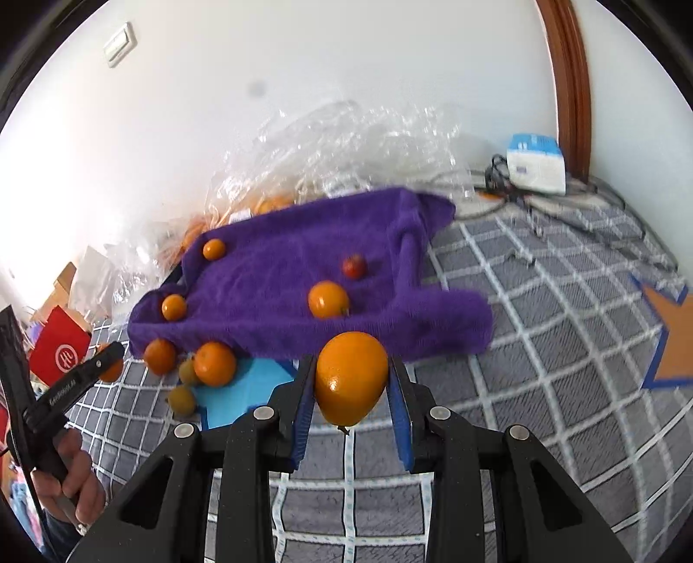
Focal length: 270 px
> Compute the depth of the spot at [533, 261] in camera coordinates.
It's roughly 19.3 cm from the lens.
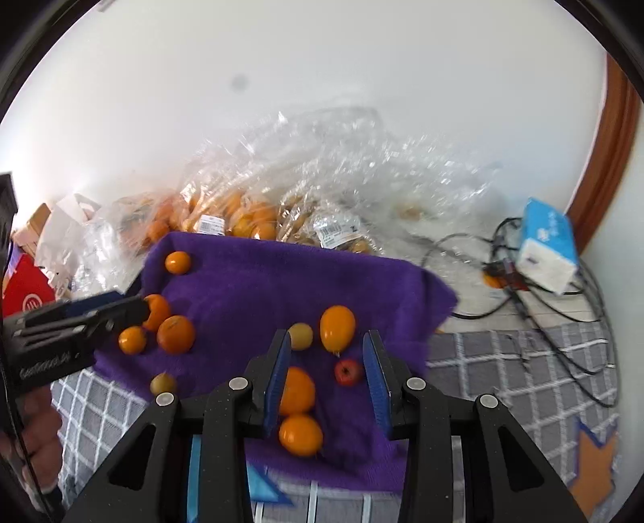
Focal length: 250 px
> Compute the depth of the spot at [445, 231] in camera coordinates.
It's roughly 29.7 cm from the lens.
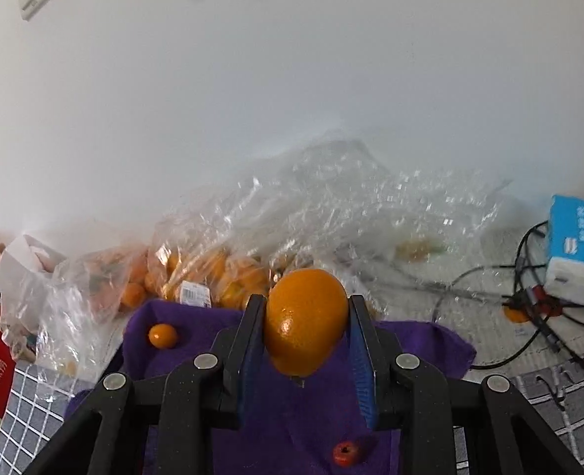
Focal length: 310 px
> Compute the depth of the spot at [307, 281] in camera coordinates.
It's roughly 10.9 cm from the lens.
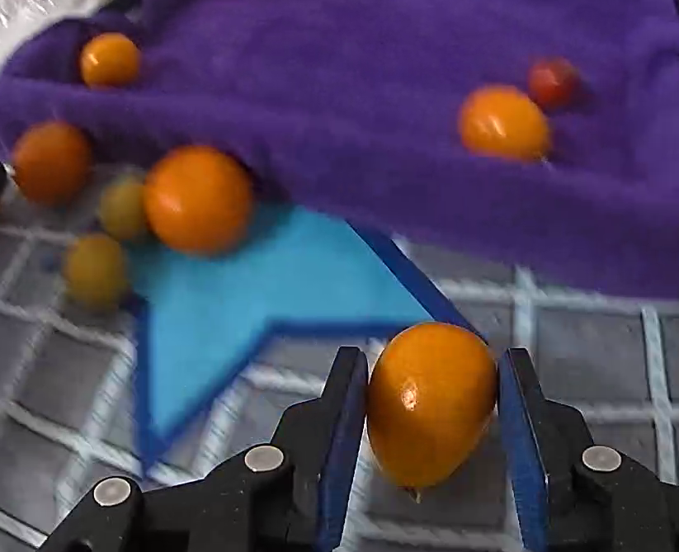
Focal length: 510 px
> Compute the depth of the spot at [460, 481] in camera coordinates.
It's roughly 12.6 cm from the lens.
